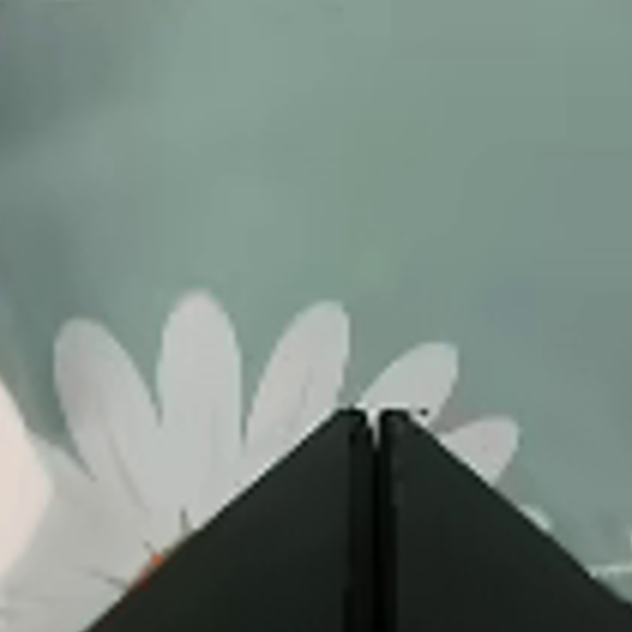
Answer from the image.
Quick one: depth of pixel (99, 225)?
(1) 15.8 centimetres
(2) 23.0 centimetres
2
Report the depth value at pixel (189, 406).
(1) 24.3 centimetres
(2) 43.9 centimetres
1
What depth would a depth sensor at the camera report for pixel (508, 195)?
(1) 16.7 centimetres
(2) 24.2 centimetres
2
please estimate depth for pixel (580, 490)
(1) 53.3 centimetres
(2) 26.4 centimetres
2
